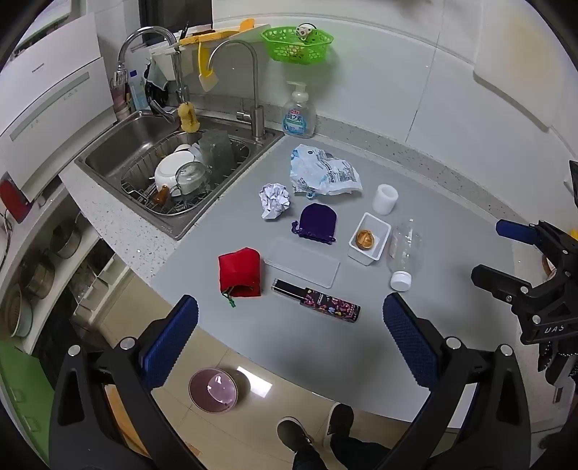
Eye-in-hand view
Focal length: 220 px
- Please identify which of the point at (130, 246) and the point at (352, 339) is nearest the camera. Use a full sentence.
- Weighing the point at (130, 246) against the point at (352, 339) for camera distance, the nearer is the point at (352, 339).
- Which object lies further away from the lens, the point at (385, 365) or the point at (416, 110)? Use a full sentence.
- As for the point at (385, 365) and the point at (416, 110), the farther away is the point at (416, 110).
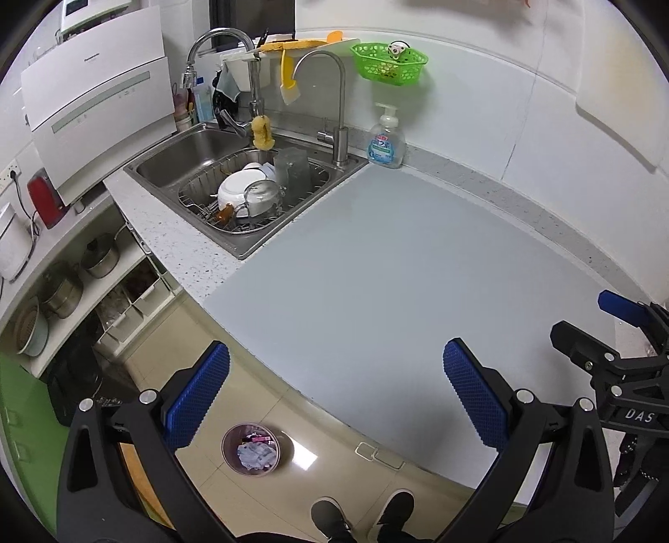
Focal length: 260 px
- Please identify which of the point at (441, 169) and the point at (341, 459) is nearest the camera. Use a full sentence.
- Weighing the point at (441, 169) against the point at (341, 459) for camera distance, the nearer is the point at (441, 169).
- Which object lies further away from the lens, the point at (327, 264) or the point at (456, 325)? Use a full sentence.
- As for the point at (327, 264) and the point at (456, 325), the farther away is the point at (327, 264).
